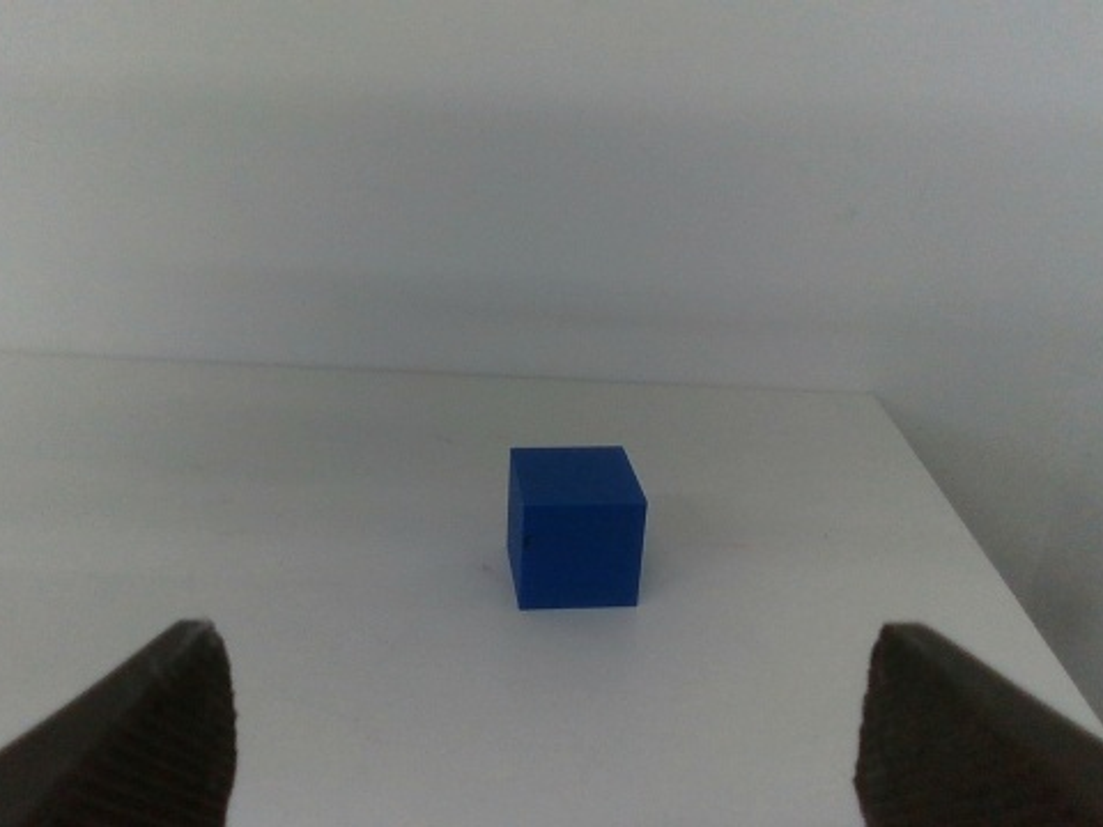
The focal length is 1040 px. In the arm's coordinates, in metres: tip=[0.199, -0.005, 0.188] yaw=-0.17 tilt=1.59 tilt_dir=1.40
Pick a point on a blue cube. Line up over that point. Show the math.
Blue cube: pixel (577, 501)
Spot straight below the gripper: below the picture
Offset right in the picture ≈ 0.026 m
Offset up in the picture ≈ 0.275 m
Picture right, in the arm's axes = (cos(yaw), sin(yaw)) = (cos(-0.17), sin(-0.17)) = (0.986, -0.169)
Picture up, in the arm's axes = (-sin(yaw), cos(yaw)) = (0.169, 0.986)
Move = offset right × picture right + offset up × picture up = 0.026 × (0.986, -0.169) + 0.275 × (0.169, 0.986) = (0.072, 0.267) m
New position = tip + move = (0.199, -0.005) + (0.072, 0.267) = (0.271, 0.262) m
Length of the move = √(0.072² + 0.267²) = 0.277 m
Lined up to begin with (within 0.02 m)? 0.277 ≥ 0.02, so no
